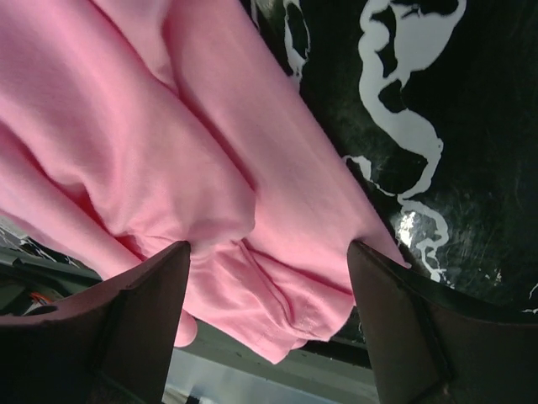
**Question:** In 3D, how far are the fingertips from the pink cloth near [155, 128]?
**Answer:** about 70 millimetres

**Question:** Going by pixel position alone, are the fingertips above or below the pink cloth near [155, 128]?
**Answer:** below

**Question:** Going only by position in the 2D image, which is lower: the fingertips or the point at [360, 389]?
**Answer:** the point at [360, 389]

